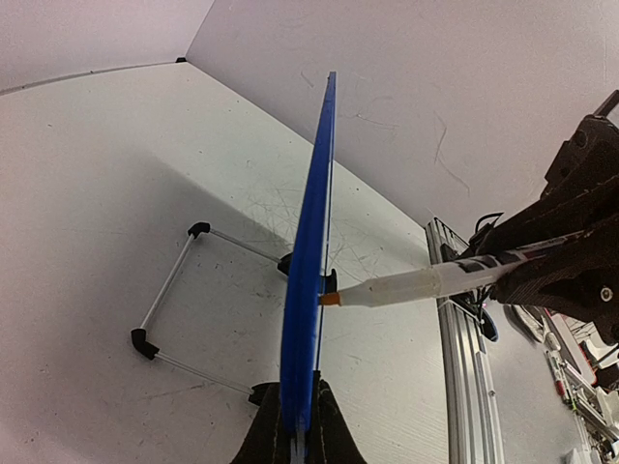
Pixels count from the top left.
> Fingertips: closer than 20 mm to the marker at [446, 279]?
No.
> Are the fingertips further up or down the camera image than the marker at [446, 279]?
Down.
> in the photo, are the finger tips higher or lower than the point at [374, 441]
Higher.
